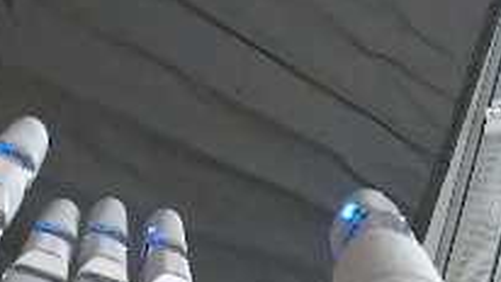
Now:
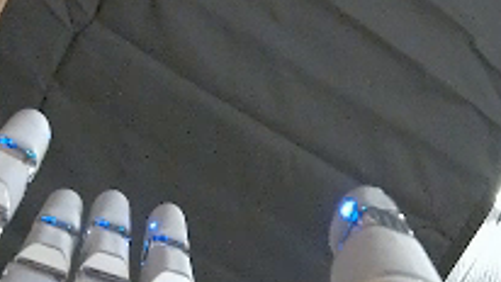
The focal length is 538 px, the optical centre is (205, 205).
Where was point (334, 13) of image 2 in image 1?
[200, 160]
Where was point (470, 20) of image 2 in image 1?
[337, 142]
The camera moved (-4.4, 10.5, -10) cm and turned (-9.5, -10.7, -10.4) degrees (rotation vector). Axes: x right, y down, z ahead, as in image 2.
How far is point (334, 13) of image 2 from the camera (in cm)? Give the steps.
In image 1: (200, 160)
Lens distortion: small, but non-square pixels can throw off triangulation
Estimated depth ≈ 84.0 cm
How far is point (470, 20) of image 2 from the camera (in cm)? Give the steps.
In image 1: (337, 142)
Lens distortion: small, but non-square pixels can throw off triangulation
Estimated depth ≈ 89.0 cm
